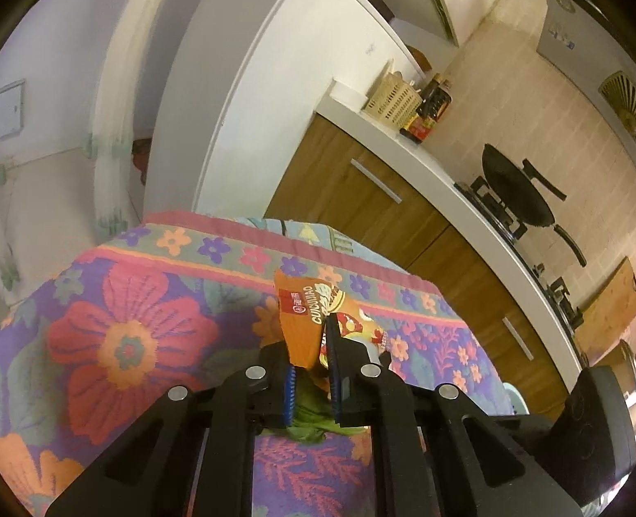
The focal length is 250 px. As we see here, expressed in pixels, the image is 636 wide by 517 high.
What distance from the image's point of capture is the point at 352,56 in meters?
0.441

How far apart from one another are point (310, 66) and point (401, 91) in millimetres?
281

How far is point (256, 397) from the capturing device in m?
0.070

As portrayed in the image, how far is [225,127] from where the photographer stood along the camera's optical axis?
0.392 m

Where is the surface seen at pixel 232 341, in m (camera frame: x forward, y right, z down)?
(0.163, -0.060, 0.058)

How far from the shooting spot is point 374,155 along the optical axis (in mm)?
495

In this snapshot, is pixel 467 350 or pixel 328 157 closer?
pixel 467 350

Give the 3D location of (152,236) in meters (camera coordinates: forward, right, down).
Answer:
(0.182, -0.140, -0.019)

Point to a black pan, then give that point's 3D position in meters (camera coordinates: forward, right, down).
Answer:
[515, 190], at (0.497, 0.522, -0.180)

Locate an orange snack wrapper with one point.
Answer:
(304, 317)

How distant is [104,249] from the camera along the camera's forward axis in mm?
148

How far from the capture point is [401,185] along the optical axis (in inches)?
19.03

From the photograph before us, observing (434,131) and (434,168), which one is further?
(434,131)

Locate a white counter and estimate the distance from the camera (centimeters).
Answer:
(396, 152), 46.1 centimeters

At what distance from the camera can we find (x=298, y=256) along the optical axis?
9.93 inches

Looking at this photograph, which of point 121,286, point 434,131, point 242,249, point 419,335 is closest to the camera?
point 121,286

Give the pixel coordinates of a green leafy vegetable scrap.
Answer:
(310, 424)

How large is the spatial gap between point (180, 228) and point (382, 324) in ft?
0.704

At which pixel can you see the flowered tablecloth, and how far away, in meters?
[129,338], 0.124 meters

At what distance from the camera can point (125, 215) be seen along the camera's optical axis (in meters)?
0.691

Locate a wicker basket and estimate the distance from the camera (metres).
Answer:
(392, 99), 0.558 metres

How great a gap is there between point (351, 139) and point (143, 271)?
1.613 feet

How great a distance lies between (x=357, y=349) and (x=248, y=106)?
453 mm
